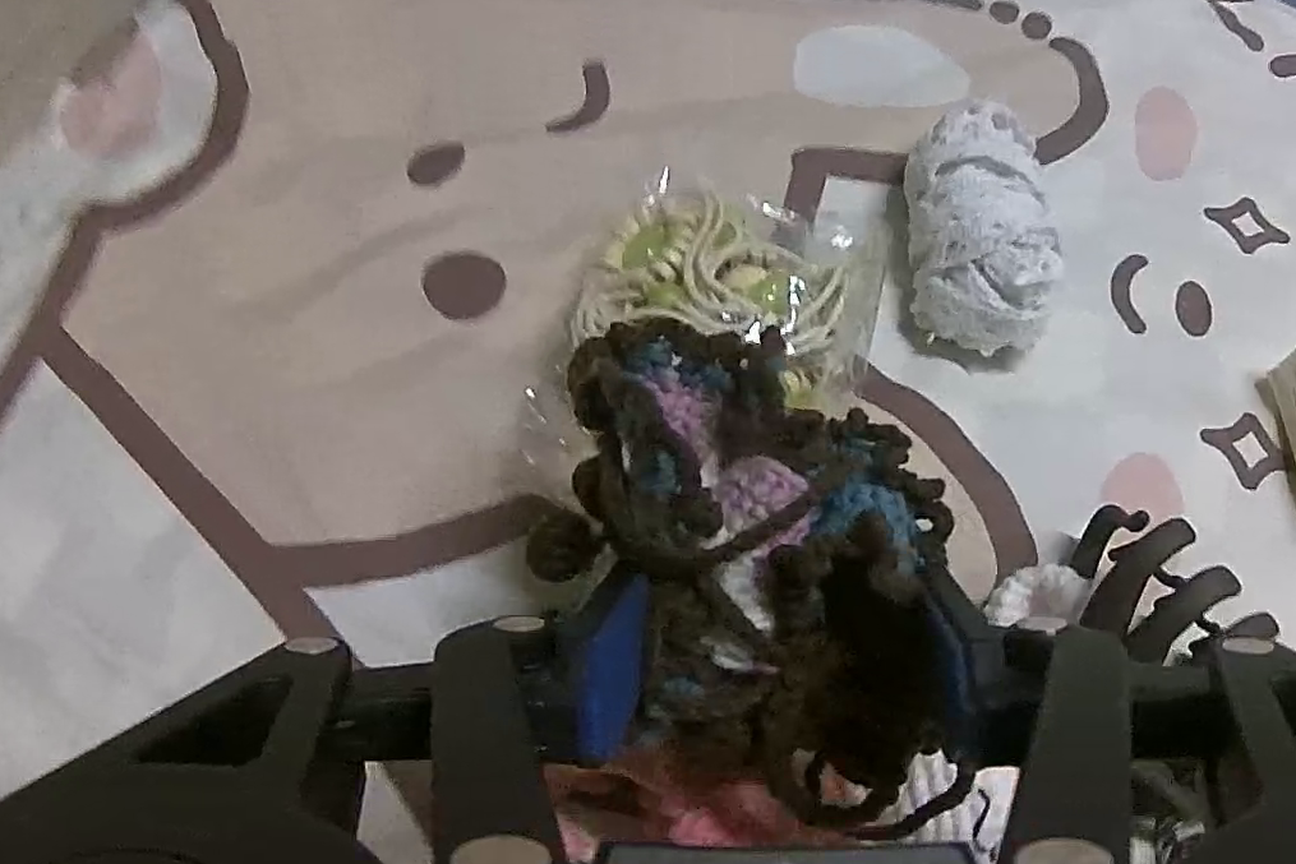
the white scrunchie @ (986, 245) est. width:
42 millimetres.
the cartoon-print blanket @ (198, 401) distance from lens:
229 millimetres.
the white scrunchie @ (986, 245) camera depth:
267 millimetres.
